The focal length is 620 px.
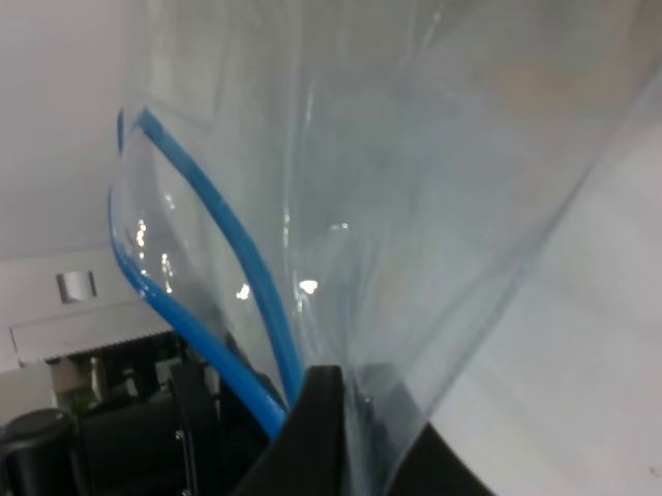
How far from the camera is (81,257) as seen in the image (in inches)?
71.15

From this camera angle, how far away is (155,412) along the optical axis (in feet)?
2.121

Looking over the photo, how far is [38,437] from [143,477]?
601 millimetres

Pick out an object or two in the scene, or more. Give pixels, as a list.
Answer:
- zip strip (260, 280)

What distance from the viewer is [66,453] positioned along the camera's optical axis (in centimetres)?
9.1

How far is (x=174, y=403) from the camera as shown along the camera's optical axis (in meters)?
0.651

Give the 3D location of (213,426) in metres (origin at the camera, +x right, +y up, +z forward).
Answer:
(-0.115, -0.175, 0.628)

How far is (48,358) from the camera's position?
6.168 feet

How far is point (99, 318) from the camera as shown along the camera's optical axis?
1.900 meters

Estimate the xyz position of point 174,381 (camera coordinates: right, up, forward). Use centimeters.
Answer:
(-16.4, -13.8, 66.3)

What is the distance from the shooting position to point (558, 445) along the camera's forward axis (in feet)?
0.598

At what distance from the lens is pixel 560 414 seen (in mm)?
183
